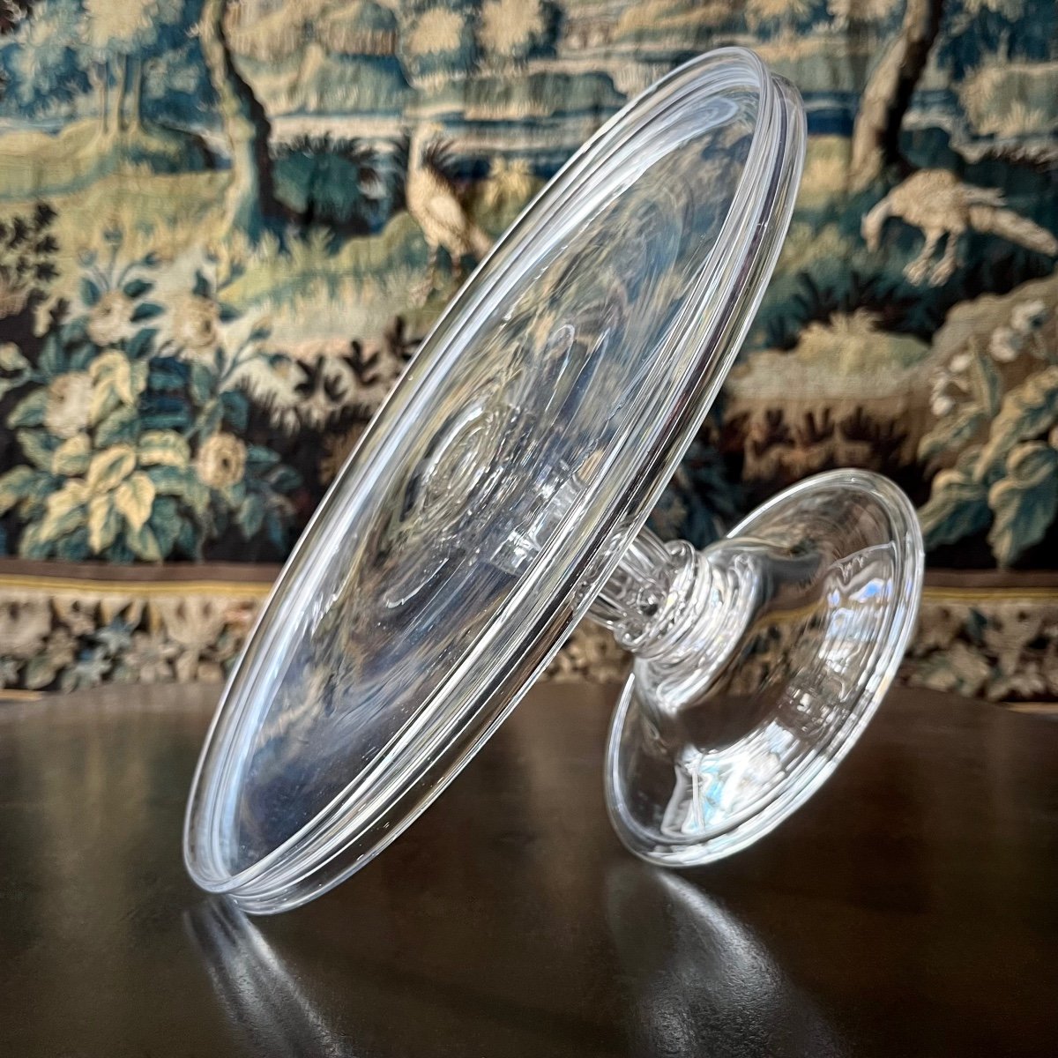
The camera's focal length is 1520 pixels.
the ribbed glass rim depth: 32 cm
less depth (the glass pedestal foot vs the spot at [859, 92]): the glass pedestal foot
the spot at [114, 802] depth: 49 cm
